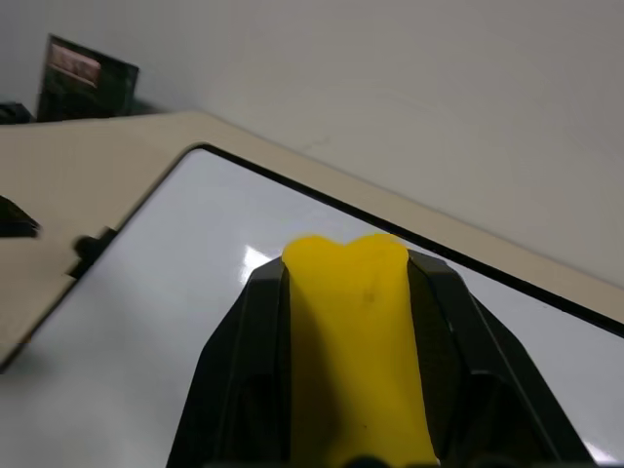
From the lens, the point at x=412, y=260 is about 3.6 inches away.
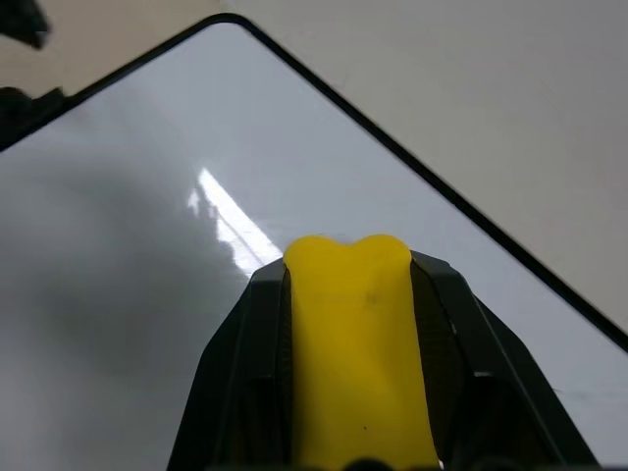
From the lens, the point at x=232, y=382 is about 2.4 inches away.
